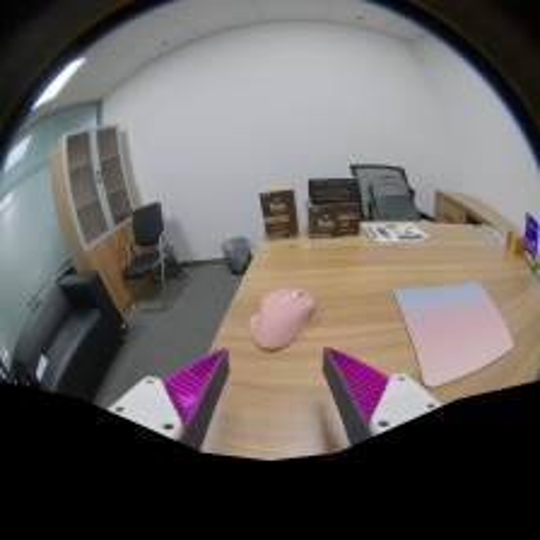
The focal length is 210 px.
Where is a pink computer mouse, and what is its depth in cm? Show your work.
Position in the image: (283, 317)
Edges: (261, 304), (300, 332)
Size in the image = √((300 - 261)² + (332 - 304)²) = 48 px
Real size ≈ 7.3 cm
Distance = focal length · real size / size in the image = 210 · 7.3 / 48 = 31.9 cm
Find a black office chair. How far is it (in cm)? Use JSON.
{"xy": [382, 189], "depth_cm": 111.3}
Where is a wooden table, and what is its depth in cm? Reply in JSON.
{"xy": [338, 271], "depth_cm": 44.2}
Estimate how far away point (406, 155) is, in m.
1.35
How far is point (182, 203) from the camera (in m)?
1.91
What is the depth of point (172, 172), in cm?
174.4
